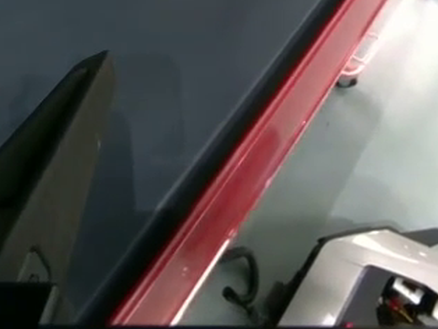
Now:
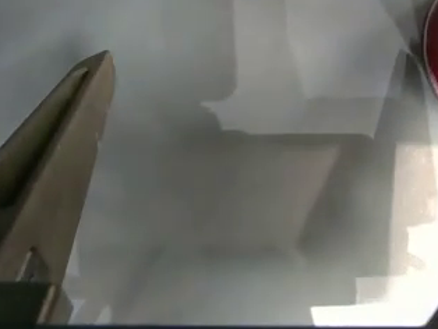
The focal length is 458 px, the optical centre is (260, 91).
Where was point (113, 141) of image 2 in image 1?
out of view
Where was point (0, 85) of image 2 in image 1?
out of view
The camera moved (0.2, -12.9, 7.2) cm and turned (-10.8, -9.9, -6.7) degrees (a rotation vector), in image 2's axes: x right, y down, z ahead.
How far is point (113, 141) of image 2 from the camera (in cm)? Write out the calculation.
In image 1: out of view, so can't triangulate
Depth ≈ 14.9 cm
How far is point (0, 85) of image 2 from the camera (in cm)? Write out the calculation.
In image 1: out of view, so can't triangulate
Depth ≈ 15.2 cm
